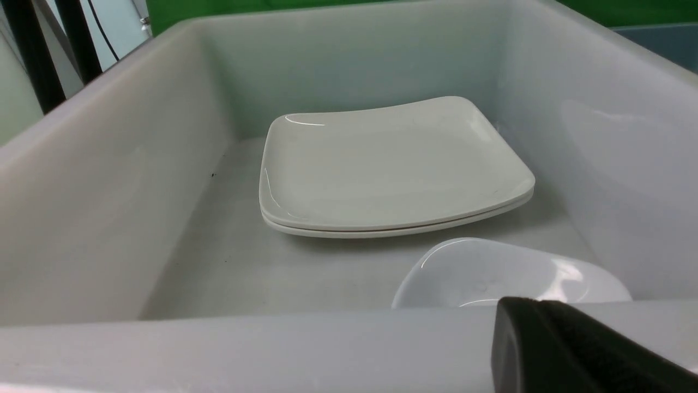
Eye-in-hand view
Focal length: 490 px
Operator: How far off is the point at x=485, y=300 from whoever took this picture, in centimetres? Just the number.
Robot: 30.5
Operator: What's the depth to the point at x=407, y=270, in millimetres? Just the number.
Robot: 370
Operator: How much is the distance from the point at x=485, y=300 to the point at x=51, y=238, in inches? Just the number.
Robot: 10.1
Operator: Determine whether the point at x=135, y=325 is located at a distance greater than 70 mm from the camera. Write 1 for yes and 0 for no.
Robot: 1
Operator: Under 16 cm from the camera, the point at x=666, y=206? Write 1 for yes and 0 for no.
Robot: 0
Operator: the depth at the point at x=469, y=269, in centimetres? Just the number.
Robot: 31.6
